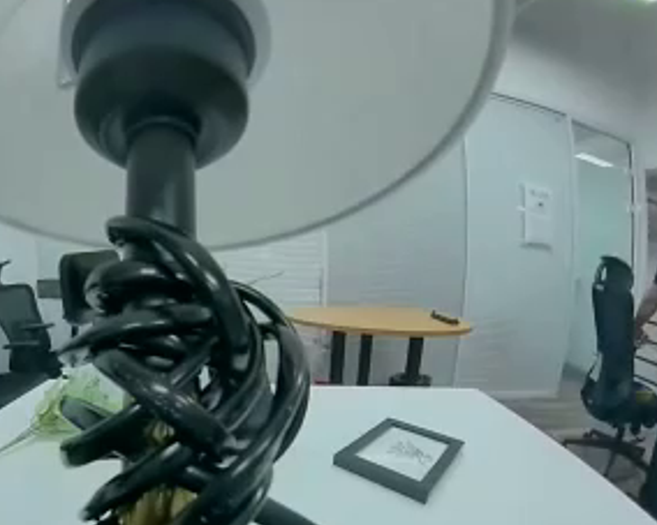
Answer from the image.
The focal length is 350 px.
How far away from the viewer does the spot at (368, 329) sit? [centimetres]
around 158.2 centimetres
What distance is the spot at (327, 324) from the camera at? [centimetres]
around 165.0 centimetres
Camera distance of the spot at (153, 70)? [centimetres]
around 10.0 centimetres
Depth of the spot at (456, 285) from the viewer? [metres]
around 2.711 metres
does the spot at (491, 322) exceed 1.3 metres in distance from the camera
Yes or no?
yes
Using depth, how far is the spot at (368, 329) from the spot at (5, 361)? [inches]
around 91.4 inches
